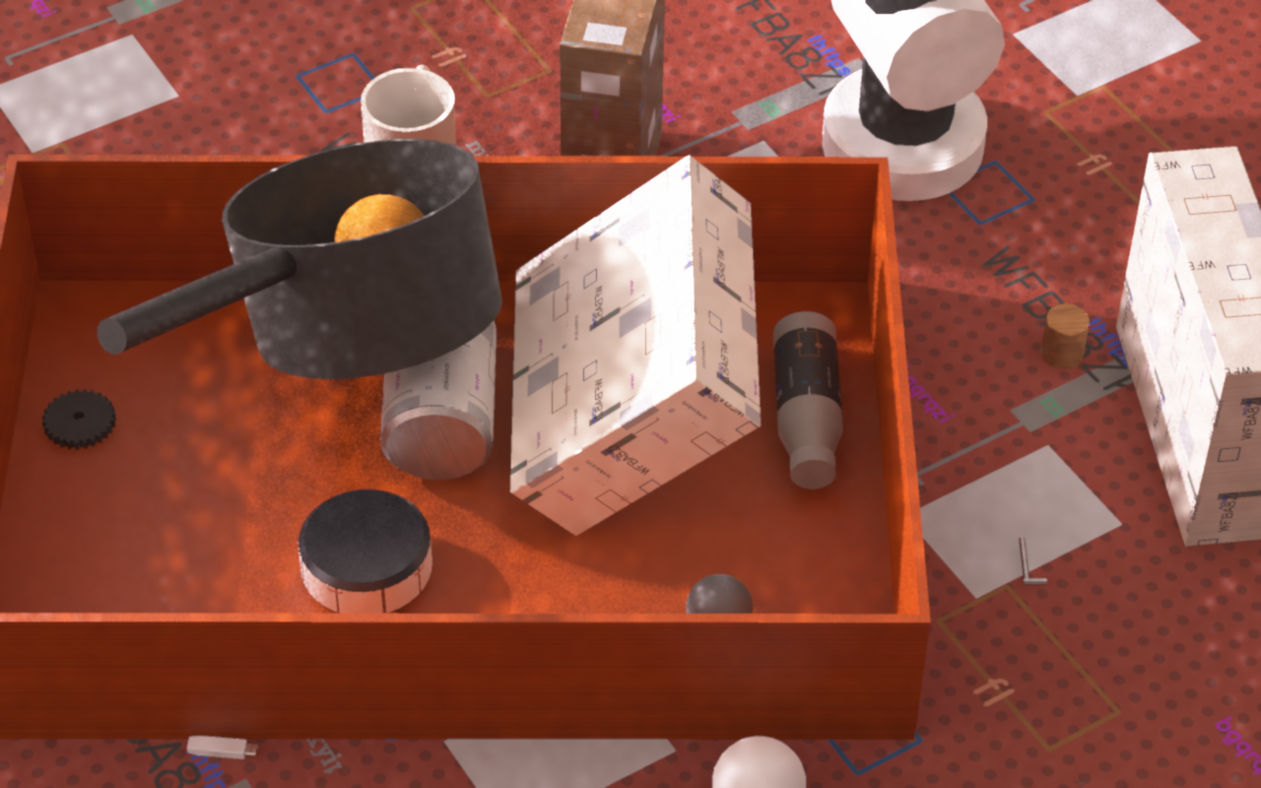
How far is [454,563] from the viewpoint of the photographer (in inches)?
77.14

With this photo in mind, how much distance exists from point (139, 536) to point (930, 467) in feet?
1.738

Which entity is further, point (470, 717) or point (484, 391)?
point (484, 391)

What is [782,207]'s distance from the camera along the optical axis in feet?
6.815

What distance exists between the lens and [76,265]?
83.30 inches

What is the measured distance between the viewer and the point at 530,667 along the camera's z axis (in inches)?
71.45

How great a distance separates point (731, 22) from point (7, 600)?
74.7 cm

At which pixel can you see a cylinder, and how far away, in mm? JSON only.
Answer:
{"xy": [1064, 336], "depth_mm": 2059}

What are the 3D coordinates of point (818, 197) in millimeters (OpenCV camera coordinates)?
(130, -136, 2070)

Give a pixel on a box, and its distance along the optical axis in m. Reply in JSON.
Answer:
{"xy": [1199, 338], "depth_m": 1.904}

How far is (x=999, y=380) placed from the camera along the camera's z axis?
2076 mm

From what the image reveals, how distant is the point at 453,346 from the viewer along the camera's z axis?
1.932m

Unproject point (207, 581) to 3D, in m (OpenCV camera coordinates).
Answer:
(-0.275, 0.122, 1.948)

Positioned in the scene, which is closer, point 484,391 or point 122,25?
point 484,391

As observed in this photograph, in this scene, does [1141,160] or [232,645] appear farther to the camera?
[1141,160]

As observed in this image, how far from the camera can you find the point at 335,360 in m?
1.918

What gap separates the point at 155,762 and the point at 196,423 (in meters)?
0.277

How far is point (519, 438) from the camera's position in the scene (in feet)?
6.451

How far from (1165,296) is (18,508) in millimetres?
771
